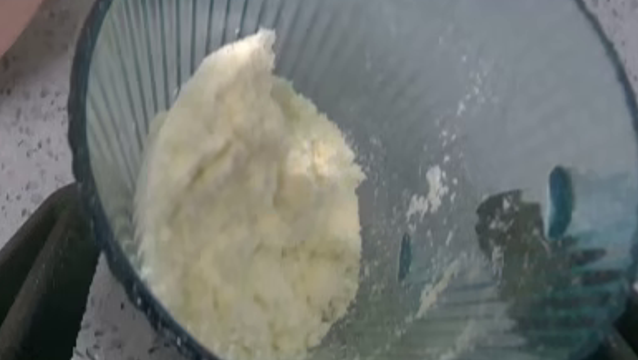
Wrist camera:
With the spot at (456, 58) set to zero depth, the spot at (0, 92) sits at 5.5 cm.
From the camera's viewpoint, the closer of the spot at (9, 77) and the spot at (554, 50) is the spot at (554, 50).
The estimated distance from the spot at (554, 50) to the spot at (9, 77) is 15.9 cm.
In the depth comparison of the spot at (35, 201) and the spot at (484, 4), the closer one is the spot at (484, 4).
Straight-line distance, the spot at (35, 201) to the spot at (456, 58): 12.8 cm.
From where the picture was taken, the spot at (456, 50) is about 11.3 cm away.
